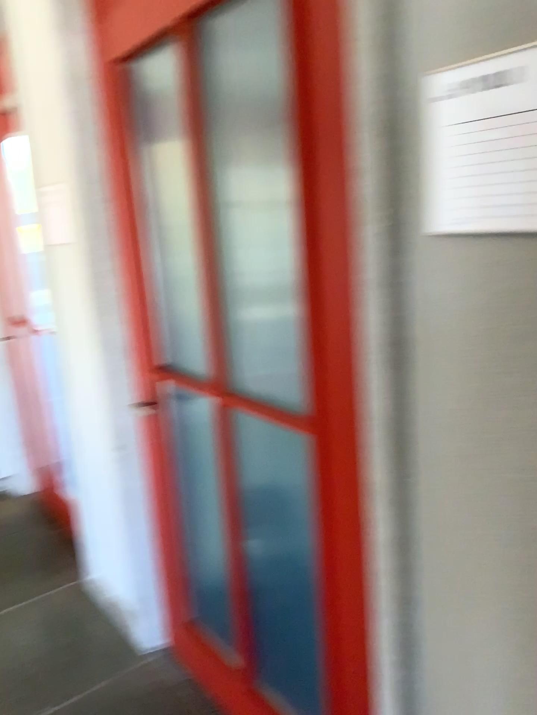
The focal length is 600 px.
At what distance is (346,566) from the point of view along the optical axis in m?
1.25

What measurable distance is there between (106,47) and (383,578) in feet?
5.28

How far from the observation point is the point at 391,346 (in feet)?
3.02

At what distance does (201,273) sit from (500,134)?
105 cm

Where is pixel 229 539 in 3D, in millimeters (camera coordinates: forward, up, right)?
(2080, -662, -132)

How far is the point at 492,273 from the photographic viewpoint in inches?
31.1

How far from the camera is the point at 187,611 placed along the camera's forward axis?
2.06 meters

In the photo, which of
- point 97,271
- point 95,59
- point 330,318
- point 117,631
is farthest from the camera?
point 117,631

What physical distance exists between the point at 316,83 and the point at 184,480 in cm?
162

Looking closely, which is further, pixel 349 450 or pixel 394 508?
pixel 349 450

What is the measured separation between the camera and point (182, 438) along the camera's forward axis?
7.14 feet

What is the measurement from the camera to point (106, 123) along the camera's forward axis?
180 cm

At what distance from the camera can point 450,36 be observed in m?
0.77

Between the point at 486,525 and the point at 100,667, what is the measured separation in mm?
1778

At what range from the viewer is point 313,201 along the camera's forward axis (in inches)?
44.0

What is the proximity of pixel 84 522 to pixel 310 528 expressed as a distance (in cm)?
167

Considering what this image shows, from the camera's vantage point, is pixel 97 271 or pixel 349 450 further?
pixel 97 271

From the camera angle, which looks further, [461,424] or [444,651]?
[444,651]

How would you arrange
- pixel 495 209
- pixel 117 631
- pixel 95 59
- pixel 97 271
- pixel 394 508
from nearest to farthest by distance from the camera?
pixel 495 209, pixel 394 508, pixel 95 59, pixel 97 271, pixel 117 631

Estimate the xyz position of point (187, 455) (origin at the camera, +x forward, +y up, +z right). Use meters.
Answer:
(2.22, -0.40, -0.30)

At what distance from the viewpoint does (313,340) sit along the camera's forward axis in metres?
1.20

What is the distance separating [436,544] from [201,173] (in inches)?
46.3

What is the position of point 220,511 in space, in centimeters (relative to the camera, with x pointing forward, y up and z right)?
(203, -55, -16)
